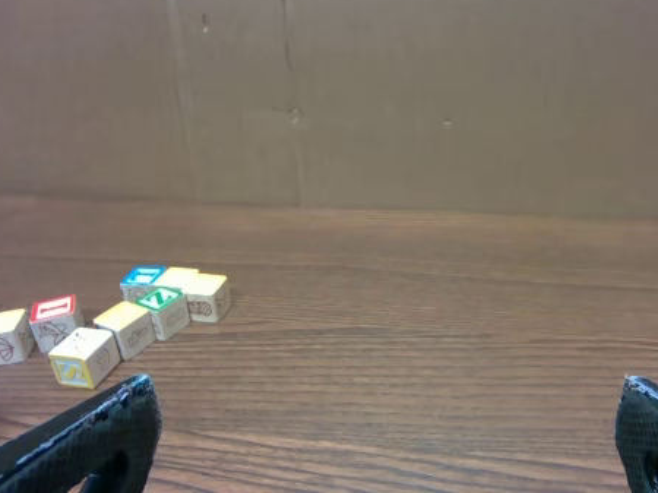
How far to the left or right of where the gripper is pointing is the pale lettered cube at pixel [85, 359]? In centimetres, please. 21.2 cm left.
Figure out the distance from the fingertips to the cream block at pixel [123, 319]. In centimetres, please. 34.4 cm.
In gripper-forward terms, how far away is the pale lettered cube at pixel [85, 359] from the tips? In centimetres, please. 19.0 cm.
